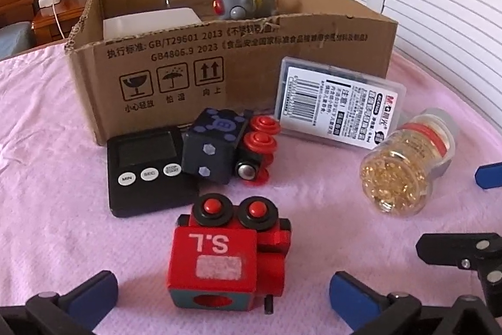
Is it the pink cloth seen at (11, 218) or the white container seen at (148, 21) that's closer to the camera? The pink cloth sits closer.
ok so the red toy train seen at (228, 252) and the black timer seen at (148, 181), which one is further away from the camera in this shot The black timer lies farther out.
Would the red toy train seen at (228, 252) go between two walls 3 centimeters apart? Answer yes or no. No.
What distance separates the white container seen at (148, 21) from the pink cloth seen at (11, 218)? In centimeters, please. They're about 19.1 centimeters apart.
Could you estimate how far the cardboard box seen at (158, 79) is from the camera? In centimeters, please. Close to 19.6 centimeters.
